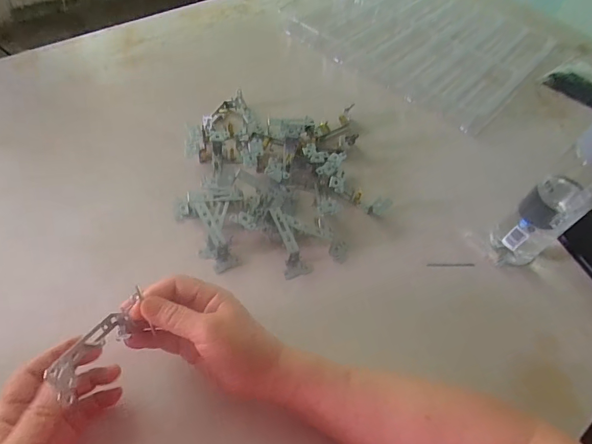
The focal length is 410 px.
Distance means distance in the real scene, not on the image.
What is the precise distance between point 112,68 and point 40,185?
267mm

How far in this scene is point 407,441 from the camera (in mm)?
327

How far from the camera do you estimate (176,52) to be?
2.355ft

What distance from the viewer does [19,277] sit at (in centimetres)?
43.5

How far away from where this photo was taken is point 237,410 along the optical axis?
369 mm

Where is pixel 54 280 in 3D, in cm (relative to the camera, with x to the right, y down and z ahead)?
(-27.2, 6.5, 43.8)

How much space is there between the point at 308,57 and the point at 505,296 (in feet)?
1.671

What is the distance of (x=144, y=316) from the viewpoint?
0.342 m

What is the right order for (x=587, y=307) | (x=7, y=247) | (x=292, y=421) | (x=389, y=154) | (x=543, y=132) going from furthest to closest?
(x=543, y=132), (x=389, y=154), (x=587, y=307), (x=7, y=247), (x=292, y=421)

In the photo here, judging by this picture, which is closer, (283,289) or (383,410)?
(383,410)

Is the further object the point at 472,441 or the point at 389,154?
the point at 389,154

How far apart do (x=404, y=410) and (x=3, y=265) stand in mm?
447

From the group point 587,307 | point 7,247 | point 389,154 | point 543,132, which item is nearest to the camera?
point 7,247

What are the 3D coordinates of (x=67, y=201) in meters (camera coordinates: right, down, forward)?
(-0.291, -0.027, 0.501)

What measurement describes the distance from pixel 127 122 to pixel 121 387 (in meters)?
0.404

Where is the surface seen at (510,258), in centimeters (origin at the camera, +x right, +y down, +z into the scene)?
(26.8, 4.6, 53.0)

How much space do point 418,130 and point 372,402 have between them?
44.8 cm

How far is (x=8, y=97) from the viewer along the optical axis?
0.604m

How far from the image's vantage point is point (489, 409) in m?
0.341

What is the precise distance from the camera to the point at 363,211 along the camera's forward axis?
1.789 feet

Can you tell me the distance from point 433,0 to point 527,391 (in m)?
0.782

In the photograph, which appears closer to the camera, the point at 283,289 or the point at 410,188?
the point at 283,289

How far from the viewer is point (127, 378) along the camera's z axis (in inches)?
14.56
